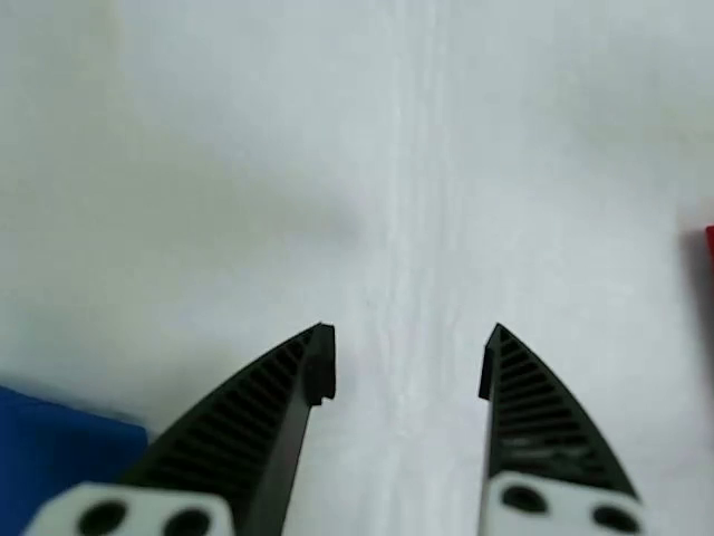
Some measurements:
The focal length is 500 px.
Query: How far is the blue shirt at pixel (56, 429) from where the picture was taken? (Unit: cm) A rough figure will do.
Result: It's about 19 cm away.
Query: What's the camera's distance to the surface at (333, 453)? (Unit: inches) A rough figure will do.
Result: It's about 7 in away.
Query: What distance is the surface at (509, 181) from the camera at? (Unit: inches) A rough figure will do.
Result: Roughly 7 in.
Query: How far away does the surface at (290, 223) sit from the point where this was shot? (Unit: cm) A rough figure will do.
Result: The surface at (290, 223) sits about 18 cm away.
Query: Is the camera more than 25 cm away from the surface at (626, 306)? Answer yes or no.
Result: no
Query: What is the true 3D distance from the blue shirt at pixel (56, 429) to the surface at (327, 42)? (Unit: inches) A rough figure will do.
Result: roughly 7 in
